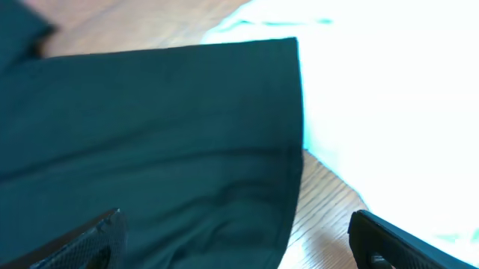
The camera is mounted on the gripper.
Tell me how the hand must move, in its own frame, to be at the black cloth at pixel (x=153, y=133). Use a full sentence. Move 0.125 m to the left, 0.077 m down and 0.253 m forward.
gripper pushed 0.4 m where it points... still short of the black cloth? No.
